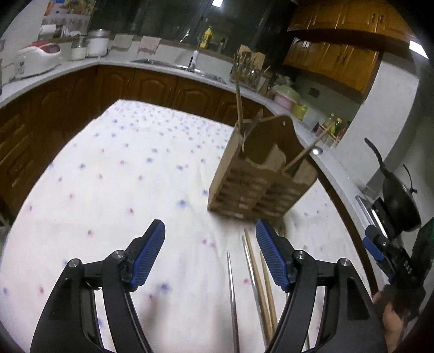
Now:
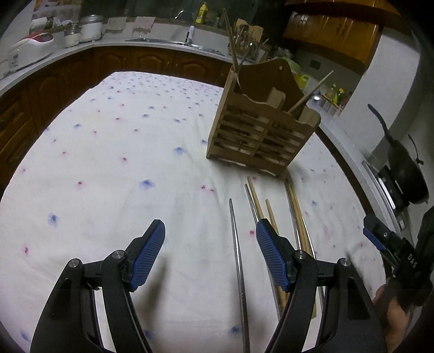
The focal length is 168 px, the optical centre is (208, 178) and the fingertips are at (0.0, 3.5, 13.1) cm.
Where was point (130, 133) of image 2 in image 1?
[134, 180]
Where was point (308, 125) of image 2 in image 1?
[304, 183]
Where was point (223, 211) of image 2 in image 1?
[222, 264]
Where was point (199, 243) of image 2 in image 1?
[200, 293]
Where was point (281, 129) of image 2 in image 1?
[278, 188]
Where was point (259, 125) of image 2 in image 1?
[258, 185]
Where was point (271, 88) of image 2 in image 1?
[272, 144]
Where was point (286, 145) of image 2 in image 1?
[282, 200]
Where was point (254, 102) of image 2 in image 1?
[255, 166]
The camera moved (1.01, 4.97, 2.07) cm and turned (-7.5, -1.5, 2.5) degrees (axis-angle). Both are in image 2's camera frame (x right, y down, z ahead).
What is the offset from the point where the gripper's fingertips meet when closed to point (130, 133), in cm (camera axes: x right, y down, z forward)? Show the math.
Same point in image 1: (134, 180)
Lens distortion: too large to triangulate
Depth by eye ≈ 25.2 cm
Right of the camera ≈ -13.0 cm
Down from the camera ≈ -7.6 cm
Offset = (right, down, depth) - fingertips = (-13.0, -7.6, 25.2) - (0.0, 3.5, 13.1) = (-13.0, -11.1, 12.1) cm
If I closed now, would that point be between the fingertips? no
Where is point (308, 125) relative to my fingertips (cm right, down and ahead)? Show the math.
Same point in image 1: (304, 183)
Lens distortion: too large to triangulate
Depth by eye ≈ 20.6 cm
Right of the camera ≈ 14.5 cm
Down from the camera ≈ -7.8 cm
Offset = (right, down, depth) - fingertips = (14.5, -7.8, 20.6) - (0.0, 3.5, 13.1) = (14.5, -11.3, 7.5) cm
If I closed now, would that point be between the fingertips? no
